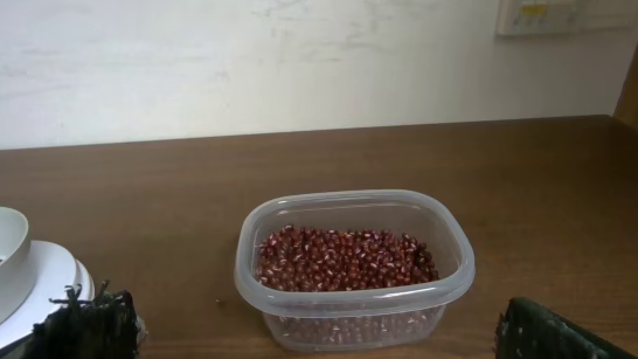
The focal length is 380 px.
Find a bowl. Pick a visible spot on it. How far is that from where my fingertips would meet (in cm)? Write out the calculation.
Where the fingertips would meet: at (321, 314), depth ~ 9.5 cm
Bowl: at (389, 316), depth ~ 24.6 cm
Forward = object depth - fingertip depth = 24.6 - 9.5 = 15.1 cm
Right of the fingertips ~ 4.4 cm
Down from the fingertips ~ 5.7 cm
Total distance = sqrt(forward**2 + right**2 + down**2) = sqrt(15.1**2 + 4.4**2 + 5.7**2) = 16.7 cm
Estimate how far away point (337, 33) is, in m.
0.561
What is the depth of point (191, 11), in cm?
53.1
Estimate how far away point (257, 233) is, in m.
0.291
